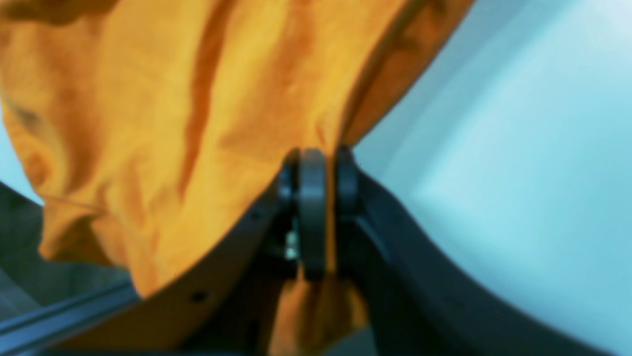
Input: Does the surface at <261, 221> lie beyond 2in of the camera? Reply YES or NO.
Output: YES.
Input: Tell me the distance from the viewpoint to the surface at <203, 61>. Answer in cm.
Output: 15.9cm.
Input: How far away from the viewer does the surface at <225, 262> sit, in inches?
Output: 2.6in.
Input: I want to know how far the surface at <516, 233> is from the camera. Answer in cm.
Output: 10.9cm.
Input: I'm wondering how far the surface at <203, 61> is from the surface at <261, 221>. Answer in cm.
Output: 11.2cm.
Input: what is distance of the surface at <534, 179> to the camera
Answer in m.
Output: 0.105m.
